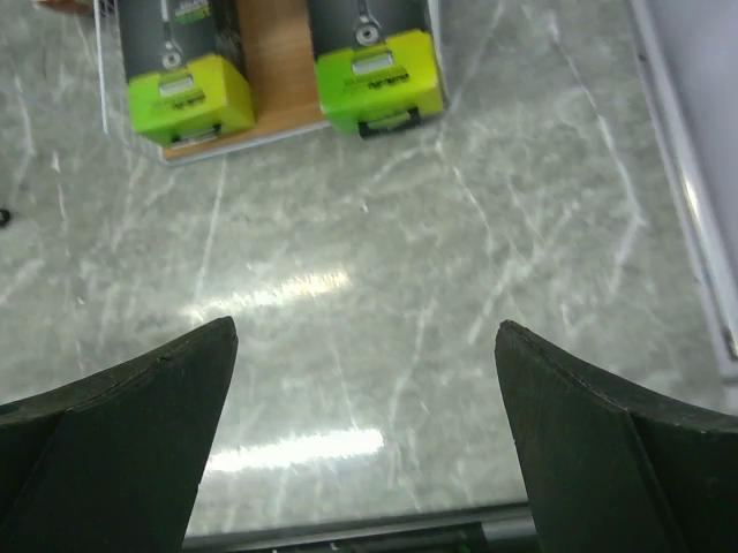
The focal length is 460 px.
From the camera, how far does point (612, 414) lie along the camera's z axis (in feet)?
0.243

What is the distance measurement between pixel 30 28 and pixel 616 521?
2.357 feet

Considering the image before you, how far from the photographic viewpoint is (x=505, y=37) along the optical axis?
0.415 m

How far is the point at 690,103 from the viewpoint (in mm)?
379

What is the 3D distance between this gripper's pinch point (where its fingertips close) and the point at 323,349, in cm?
28.9

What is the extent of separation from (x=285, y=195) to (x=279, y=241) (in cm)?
4.6

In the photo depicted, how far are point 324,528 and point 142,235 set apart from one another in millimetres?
347

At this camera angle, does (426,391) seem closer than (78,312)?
Yes

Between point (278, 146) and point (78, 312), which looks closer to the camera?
point (278, 146)

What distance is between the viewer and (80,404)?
7.9 centimetres

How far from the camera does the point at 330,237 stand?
436 millimetres

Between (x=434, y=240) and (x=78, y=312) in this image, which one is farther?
(x=78, y=312)

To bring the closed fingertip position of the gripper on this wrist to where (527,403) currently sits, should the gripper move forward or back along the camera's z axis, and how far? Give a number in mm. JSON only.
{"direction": "back", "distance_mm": 33}

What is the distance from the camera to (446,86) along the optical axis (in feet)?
1.387

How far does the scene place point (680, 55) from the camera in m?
0.383

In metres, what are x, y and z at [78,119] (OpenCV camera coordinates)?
(-0.337, -0.175, 0.506)

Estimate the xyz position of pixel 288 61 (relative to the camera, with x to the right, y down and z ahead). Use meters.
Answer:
(-0.087, -0.209, 0.443)

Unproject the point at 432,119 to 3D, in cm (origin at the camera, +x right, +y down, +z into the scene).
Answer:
(5.2, -14.5, 42.3)

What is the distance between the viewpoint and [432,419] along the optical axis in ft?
1.327

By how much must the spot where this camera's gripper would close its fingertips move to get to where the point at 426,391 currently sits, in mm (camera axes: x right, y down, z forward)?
(49, 87, 258)

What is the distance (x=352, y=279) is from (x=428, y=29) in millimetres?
222

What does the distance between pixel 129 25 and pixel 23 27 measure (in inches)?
8.88

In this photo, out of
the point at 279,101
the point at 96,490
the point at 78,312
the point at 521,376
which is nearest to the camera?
the point at 96,490

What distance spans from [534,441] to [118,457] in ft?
0.301

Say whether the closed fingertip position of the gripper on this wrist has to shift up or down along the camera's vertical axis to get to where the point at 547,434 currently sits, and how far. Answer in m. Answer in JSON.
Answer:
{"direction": "down", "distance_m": 0.018}

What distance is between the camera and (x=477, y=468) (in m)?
0.394

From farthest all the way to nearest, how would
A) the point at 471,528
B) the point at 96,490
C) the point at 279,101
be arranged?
1. the point at 279,101
2. the point at 471,528
3. the point at 96,490
